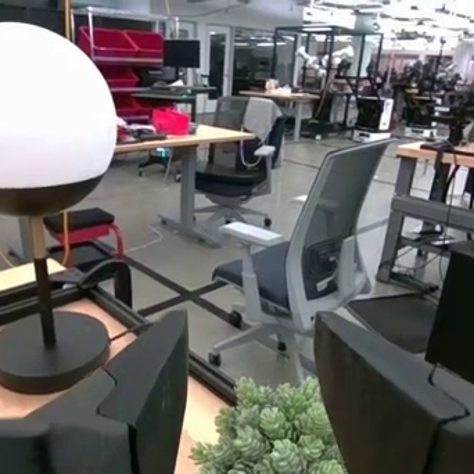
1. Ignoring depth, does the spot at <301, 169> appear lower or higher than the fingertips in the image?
Higher
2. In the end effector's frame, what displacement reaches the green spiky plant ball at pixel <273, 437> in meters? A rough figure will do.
Right: 0.04 m, down: 0.17 m, forward: 0.15 m
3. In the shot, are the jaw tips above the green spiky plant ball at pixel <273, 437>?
Yes
